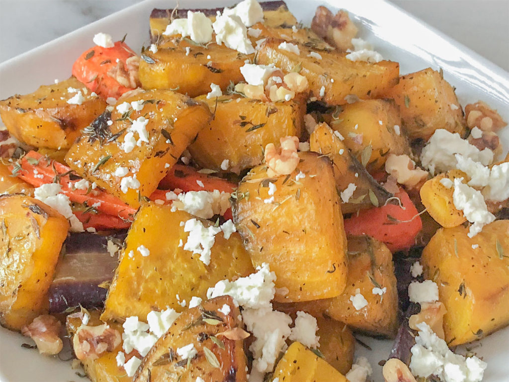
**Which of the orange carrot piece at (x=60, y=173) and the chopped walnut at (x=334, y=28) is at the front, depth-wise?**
the orange carrot piece

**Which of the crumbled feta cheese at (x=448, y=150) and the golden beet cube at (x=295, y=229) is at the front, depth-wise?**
I'd say the golden beet cube.

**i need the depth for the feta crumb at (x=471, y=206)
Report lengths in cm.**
Around 19.3 cm.

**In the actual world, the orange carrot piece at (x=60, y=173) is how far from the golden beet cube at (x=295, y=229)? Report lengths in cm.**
Somewhere around 7.1 cm.

